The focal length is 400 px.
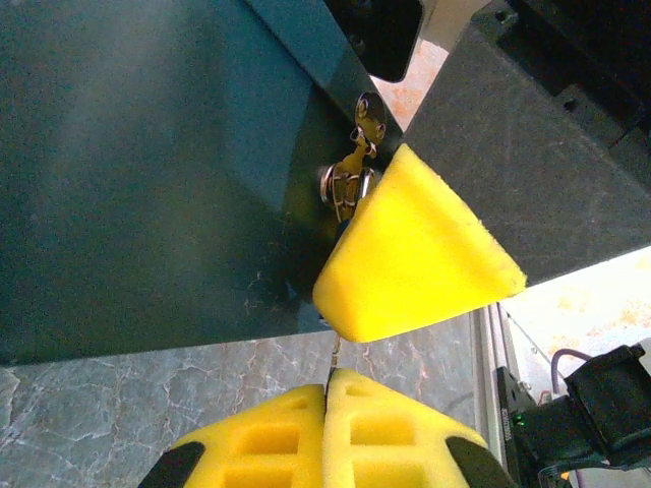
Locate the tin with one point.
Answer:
(153,173)

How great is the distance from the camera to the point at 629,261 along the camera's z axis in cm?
60.5

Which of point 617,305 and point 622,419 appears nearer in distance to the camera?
point 622,419

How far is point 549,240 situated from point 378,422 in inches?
1.83

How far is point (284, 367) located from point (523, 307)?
1.919ft

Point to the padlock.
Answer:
(345, 181)

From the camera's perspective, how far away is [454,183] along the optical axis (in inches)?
3.06

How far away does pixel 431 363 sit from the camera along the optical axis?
38.5 centimetres

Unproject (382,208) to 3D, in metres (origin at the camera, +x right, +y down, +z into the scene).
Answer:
(0.012, -0.007, 0.078)

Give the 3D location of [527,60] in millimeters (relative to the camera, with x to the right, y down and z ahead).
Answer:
(45, -40, 86)

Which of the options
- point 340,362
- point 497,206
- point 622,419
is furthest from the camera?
point 622,419

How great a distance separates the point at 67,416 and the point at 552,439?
412mm

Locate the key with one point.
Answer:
(334,354)

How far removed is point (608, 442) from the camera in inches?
13.38

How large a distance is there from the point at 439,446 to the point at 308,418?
0.90 inches

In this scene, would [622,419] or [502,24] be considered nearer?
[502,24]

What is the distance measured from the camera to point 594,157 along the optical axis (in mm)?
79

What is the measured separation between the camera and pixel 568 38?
0.283 ft

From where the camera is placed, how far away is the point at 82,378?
15.9 cm

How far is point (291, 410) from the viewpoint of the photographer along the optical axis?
0.244ft
